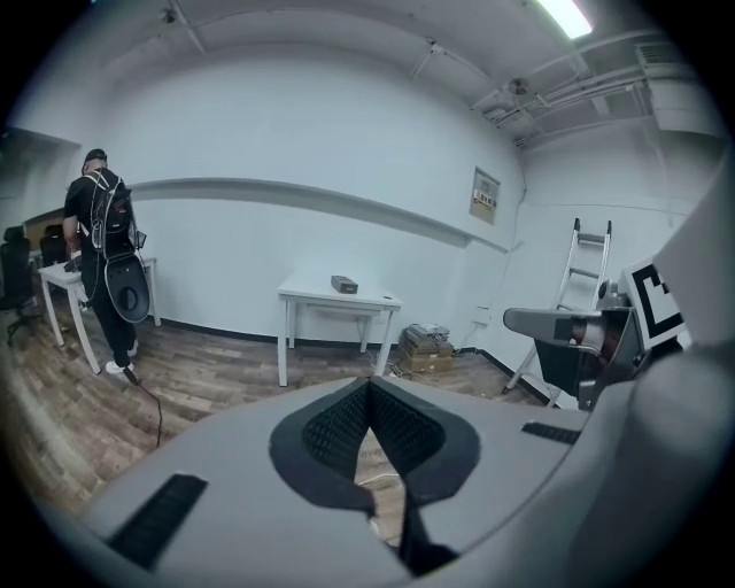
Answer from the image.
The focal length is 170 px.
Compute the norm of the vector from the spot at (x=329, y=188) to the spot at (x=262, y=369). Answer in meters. Roughly 1.60m.
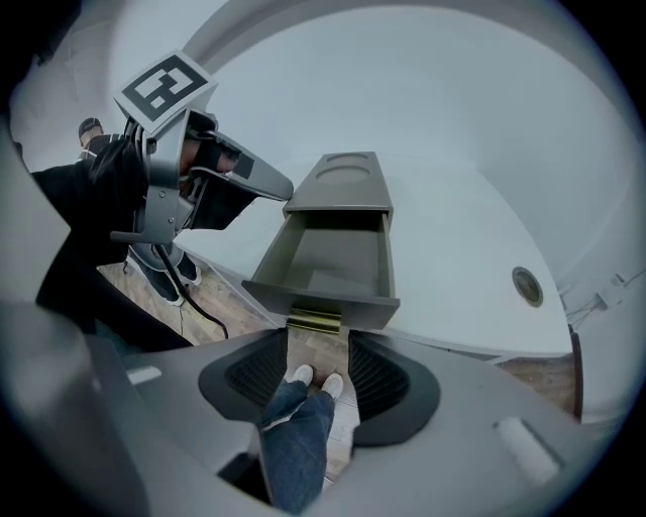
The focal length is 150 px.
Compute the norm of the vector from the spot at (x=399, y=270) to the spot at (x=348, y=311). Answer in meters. Roughly 0.11m.
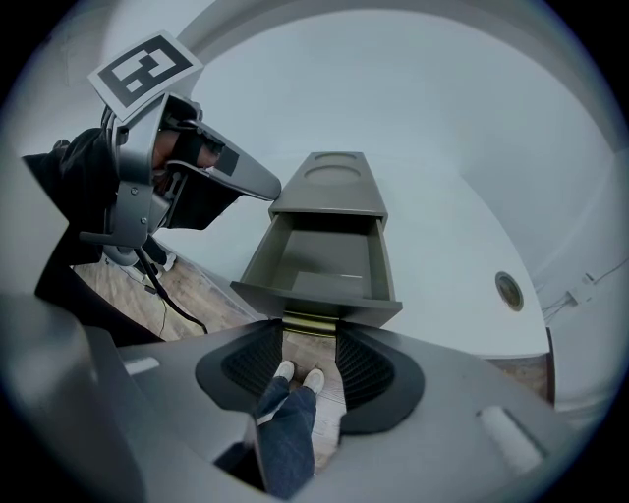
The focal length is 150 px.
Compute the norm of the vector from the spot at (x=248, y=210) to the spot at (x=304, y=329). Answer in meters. Roughly 0.27m.
